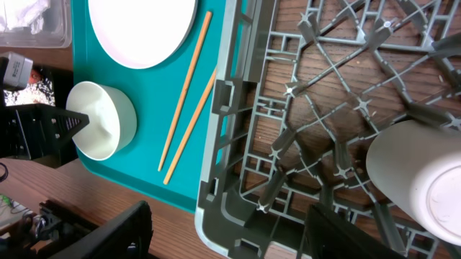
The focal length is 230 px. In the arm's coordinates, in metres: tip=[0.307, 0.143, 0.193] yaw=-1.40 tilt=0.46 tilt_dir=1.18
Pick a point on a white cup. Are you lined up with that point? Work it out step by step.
White cup: at (96, 100)
Spot straight below the gripper: (281, 146)
Offset right in the image ≈ -0.313 m
Offset up in the image ≈ 0.026 m
Image right, in the arm's axes = (cos(yaw), sin(yaw)) = (cos(-1.40), sin(-1.40)) = (0.170, -0.985)
Image up, in the arm's axes = (-sin(yaw), cos(yaw)) = (0.985, 0.170)
Move = offset right × image right + offset up × image up = -0.313 × (0.170, -0.985) + 0.026 × (0.985, 0.170) = (-0.028, 0.313) m
Target = tip + move = (0.307, 0.143) + (-0.028, 0.313) = (0.279, 0.456) m
Distance to move = √((-0.028)² + 0.313²) = 0.314 m
Lined up (within 0.02 m)? 0.314 ≥ 0.02, so no
